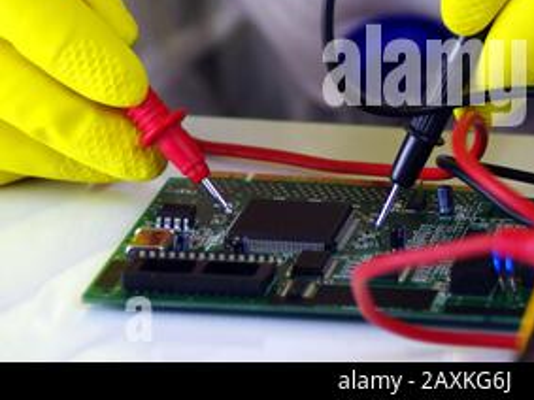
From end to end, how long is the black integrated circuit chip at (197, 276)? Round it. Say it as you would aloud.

Four centimetres

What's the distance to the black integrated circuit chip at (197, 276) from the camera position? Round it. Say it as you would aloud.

Fifty centimetres

